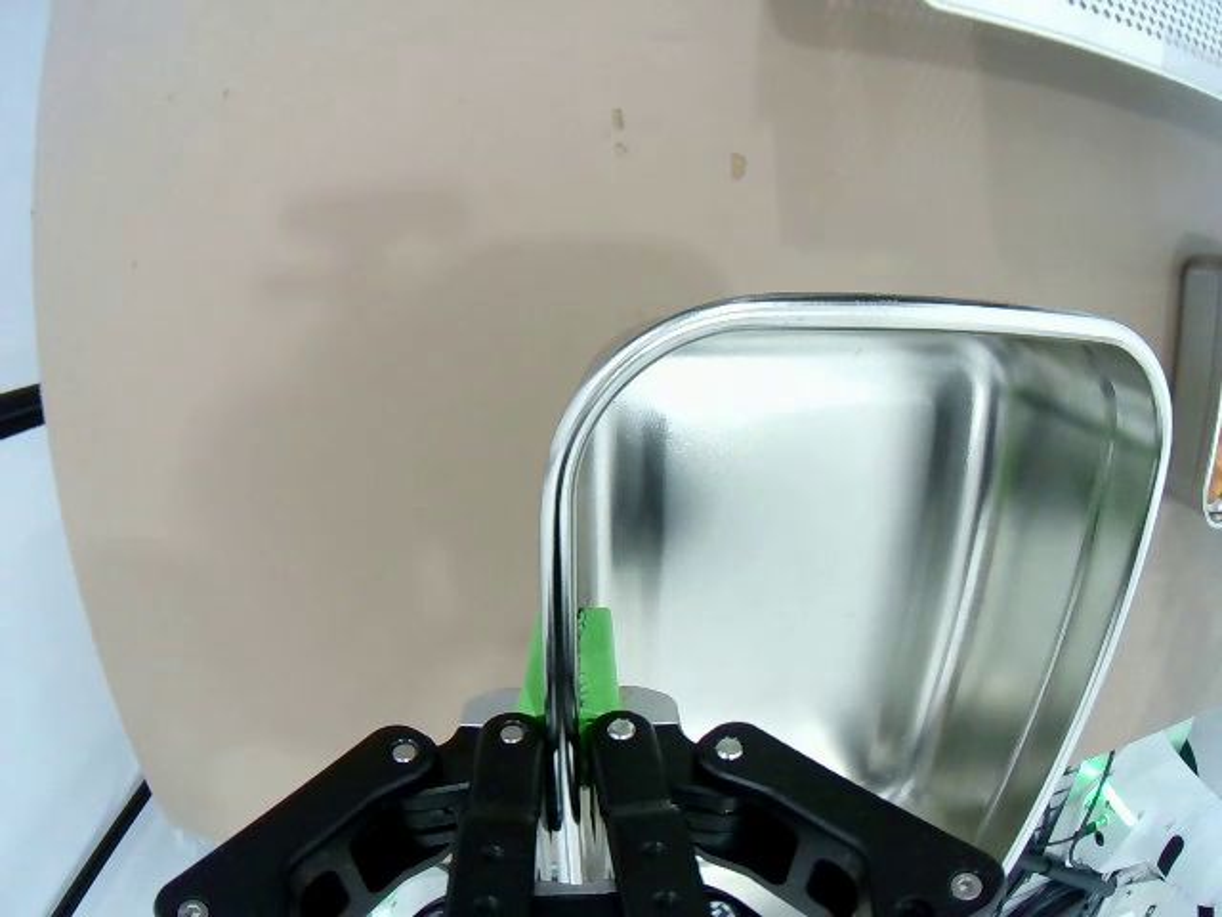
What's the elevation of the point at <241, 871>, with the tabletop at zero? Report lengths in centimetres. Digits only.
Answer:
25.8
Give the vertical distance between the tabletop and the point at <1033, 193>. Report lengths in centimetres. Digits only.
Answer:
0.0
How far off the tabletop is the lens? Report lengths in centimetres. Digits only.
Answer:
32.0
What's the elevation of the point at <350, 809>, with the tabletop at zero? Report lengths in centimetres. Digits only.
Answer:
24.2
